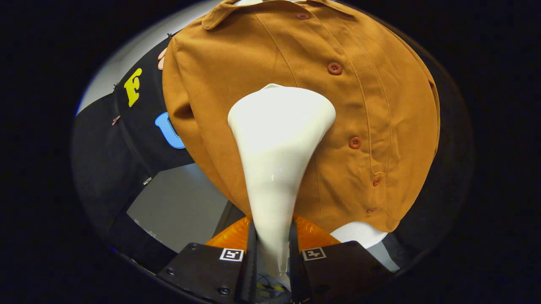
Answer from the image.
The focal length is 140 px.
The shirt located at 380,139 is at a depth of 12.7cm.
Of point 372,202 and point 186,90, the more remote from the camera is point 372,202.
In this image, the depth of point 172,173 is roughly 40.6cm.
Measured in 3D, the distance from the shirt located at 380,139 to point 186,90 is 25.7cm.
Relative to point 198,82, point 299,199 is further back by 7.0cm.
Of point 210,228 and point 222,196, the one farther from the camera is point 222,196.
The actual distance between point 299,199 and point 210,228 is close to 14.7cm.
